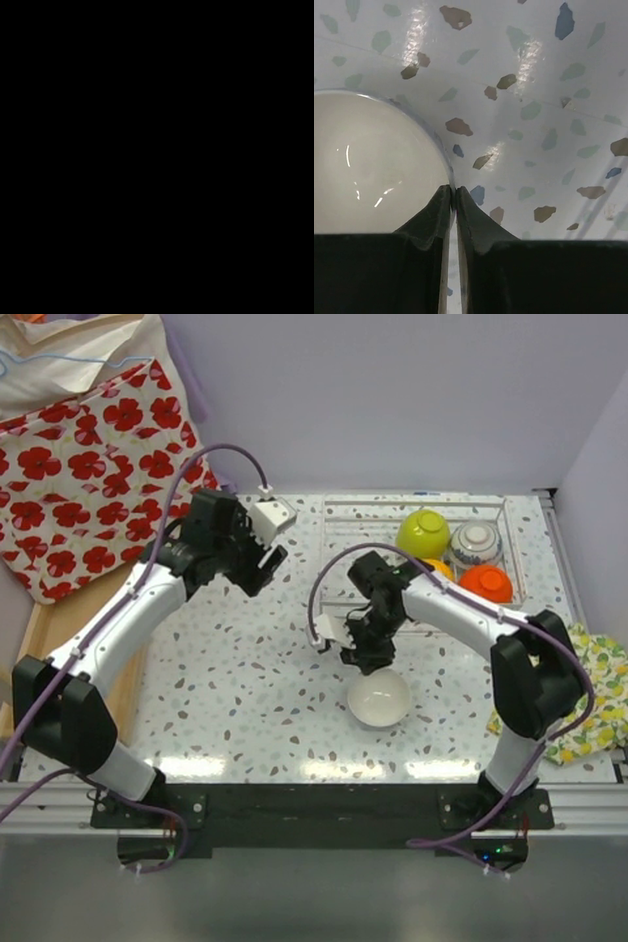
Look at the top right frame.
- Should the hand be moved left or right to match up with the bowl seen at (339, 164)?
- Left.
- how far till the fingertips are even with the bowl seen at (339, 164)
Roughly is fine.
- Approximately 3 cm.
